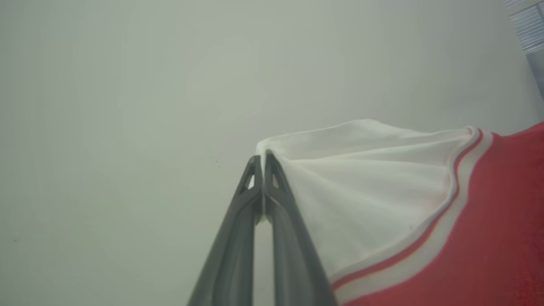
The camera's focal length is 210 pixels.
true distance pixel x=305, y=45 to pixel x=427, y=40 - 25.4cm
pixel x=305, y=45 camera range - 43.7cm
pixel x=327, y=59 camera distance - 43.4cm
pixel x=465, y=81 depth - 42.8cm
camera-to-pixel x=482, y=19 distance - 43.1cm
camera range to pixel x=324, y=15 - 44.0cm
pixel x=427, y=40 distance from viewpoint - 42.1cm
